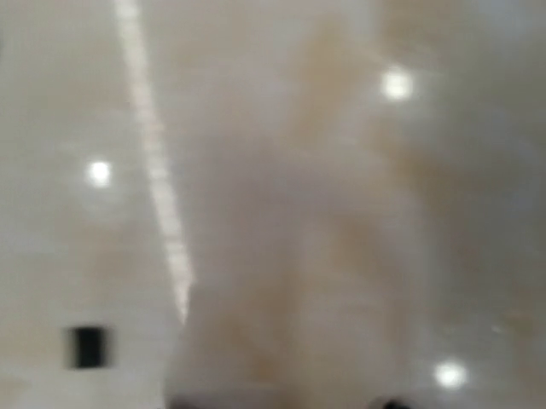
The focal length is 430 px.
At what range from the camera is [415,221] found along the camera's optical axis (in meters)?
0.087

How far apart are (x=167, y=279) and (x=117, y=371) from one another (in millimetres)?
28

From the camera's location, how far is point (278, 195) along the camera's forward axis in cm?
8.9

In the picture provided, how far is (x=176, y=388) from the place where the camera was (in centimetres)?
9.6

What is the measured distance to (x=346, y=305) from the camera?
90 mm

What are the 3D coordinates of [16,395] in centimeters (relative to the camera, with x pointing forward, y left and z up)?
(10.1, 6.7, -5.1)

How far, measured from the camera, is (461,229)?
87 mm

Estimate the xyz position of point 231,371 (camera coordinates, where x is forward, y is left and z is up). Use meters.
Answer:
(0.094, 0.008, -0.038)

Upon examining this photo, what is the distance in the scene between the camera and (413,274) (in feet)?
0.290

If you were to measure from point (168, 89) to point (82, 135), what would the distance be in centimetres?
2.2

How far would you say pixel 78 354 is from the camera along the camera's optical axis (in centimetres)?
9.8

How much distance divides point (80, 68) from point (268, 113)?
1.71 inches

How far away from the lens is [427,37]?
0.083 meters

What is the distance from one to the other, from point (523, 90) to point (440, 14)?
2.4 cm

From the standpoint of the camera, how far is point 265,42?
86 mm

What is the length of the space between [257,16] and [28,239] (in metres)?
0.073

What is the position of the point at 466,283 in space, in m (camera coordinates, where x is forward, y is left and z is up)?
(0.088, -0.042, -0.017)

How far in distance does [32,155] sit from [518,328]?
11.7 cm
